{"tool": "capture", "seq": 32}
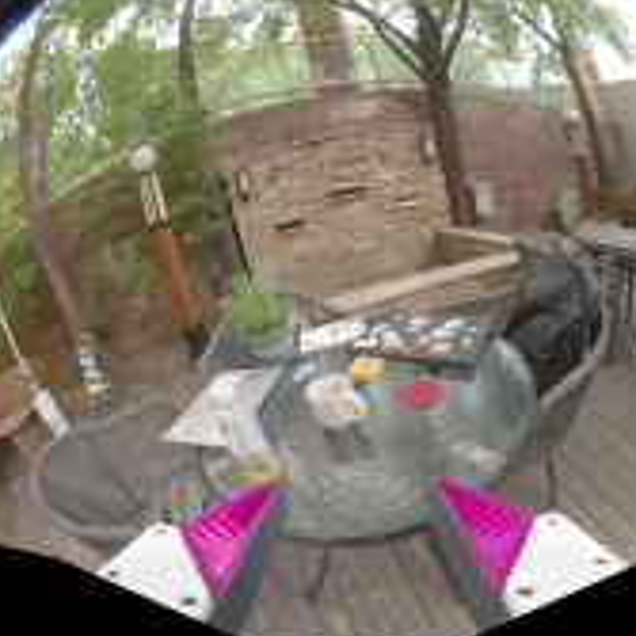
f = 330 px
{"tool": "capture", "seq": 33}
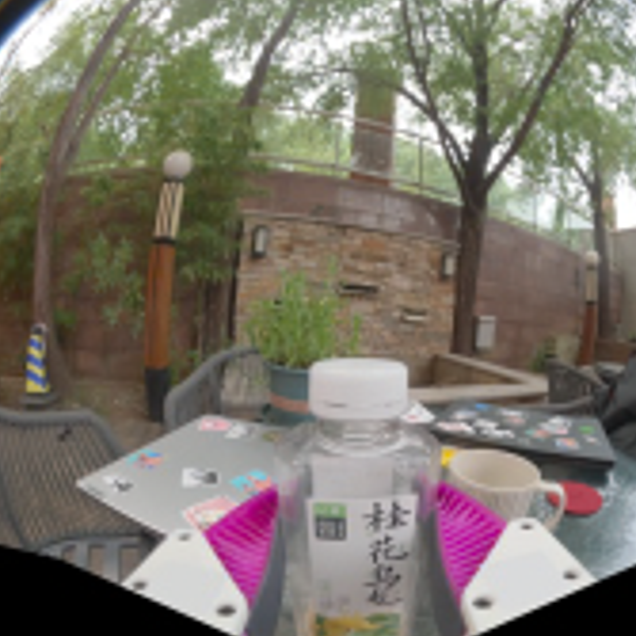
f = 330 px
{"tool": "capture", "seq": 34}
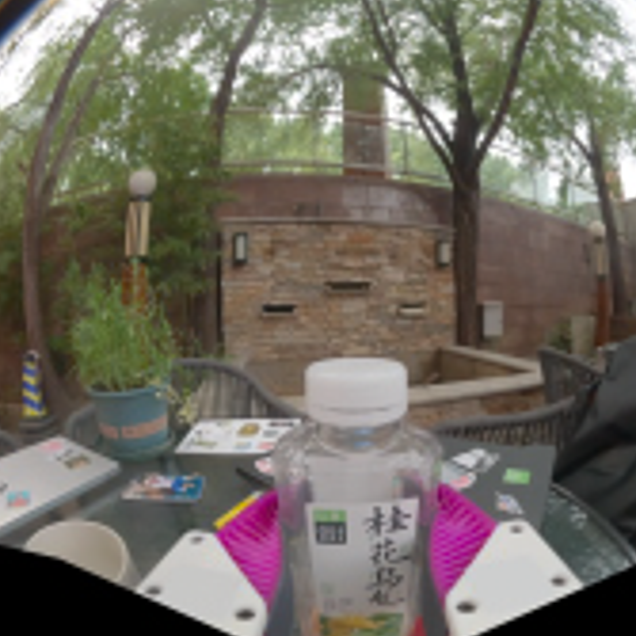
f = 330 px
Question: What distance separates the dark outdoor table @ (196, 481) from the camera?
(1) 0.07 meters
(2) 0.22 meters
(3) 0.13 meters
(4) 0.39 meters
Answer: 4

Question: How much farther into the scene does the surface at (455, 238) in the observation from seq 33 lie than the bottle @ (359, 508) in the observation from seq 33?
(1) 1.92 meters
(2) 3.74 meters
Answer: 2

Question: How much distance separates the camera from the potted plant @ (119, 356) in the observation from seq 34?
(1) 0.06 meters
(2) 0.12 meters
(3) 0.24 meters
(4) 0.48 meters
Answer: 4

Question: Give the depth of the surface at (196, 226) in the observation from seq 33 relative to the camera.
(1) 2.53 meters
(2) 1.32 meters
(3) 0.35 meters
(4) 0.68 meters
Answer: 1

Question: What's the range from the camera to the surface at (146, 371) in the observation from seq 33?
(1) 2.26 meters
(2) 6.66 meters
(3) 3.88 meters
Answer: 1

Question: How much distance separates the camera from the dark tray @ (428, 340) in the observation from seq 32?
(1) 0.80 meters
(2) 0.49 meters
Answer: 1

